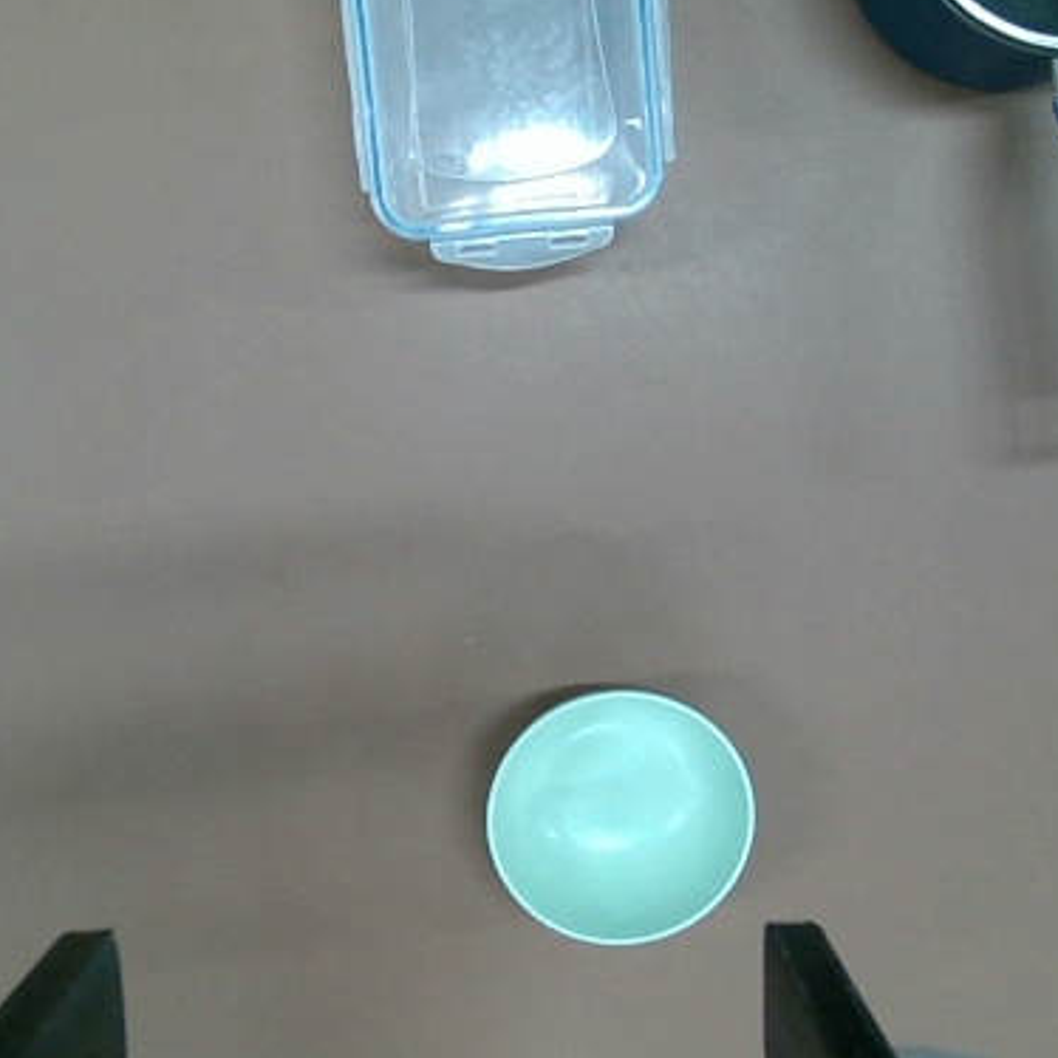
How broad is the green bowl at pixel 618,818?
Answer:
My estimate is 13.7 centimeters.
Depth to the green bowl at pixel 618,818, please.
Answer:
I'd estimate 59.5 centimeters.
